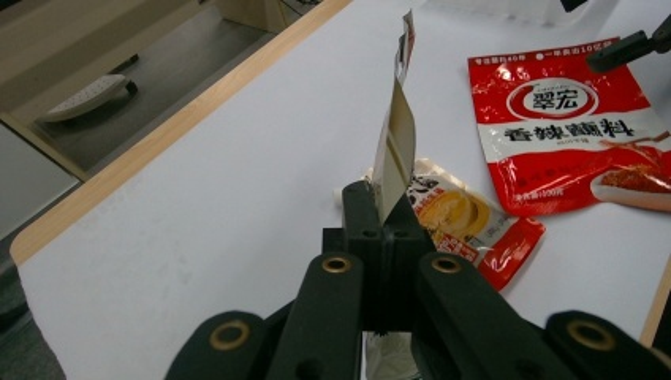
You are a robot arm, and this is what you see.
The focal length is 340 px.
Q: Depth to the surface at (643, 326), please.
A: The surface at (643, 326) is at a depth of 0.231 meters.
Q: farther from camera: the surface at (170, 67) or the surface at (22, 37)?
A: Between the surface at (170, 67) and the surface at (22, 37), the one lying at greater depth is the surface at (170, 67).
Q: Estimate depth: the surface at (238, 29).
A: Relative to the camera, the surface at (238, 29) sits at a depth of 1.926 meters.
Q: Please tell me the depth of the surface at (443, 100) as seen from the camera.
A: Seen from the camera, the surface at (443, 100) lies at a depth of 0.400 meters.
